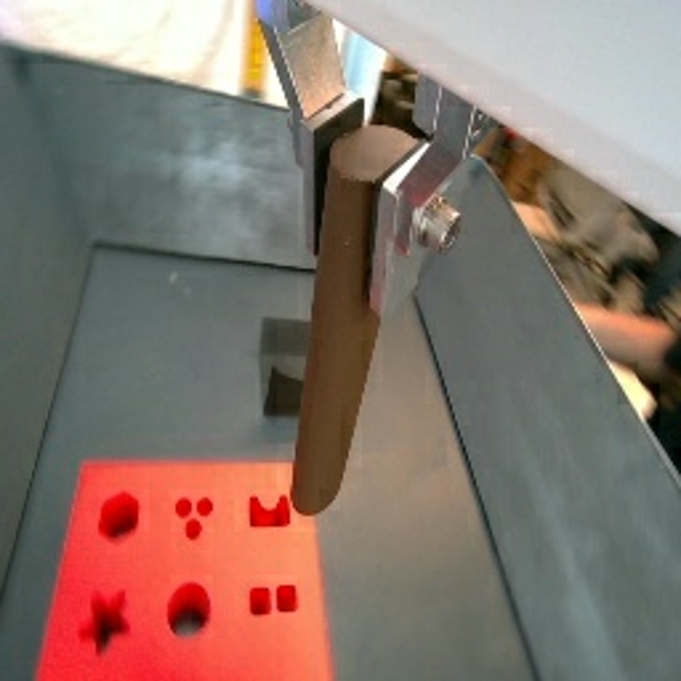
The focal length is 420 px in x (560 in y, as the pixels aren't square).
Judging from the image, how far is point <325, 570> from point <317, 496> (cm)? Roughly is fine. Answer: Somewhere around 29 cm.
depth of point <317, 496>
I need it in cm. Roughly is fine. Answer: 20 cm from the camera.
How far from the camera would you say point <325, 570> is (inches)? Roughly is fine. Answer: 18 in, roughly.
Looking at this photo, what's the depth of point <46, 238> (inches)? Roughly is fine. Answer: Point <46, 238> sits about 22 in away.
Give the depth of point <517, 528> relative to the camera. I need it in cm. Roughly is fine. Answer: Maybe 53 cm.
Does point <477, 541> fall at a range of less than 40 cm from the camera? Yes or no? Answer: No.
